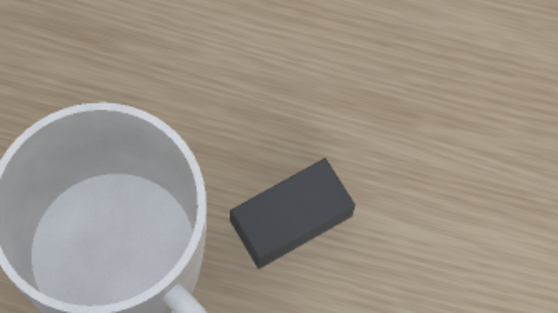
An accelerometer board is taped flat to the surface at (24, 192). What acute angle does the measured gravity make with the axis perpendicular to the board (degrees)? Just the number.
87
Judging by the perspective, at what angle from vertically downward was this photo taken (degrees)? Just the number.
19
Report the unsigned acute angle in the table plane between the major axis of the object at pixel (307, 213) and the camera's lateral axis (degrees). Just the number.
30
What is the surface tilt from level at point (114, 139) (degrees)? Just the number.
87
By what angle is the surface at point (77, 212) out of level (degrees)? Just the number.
0
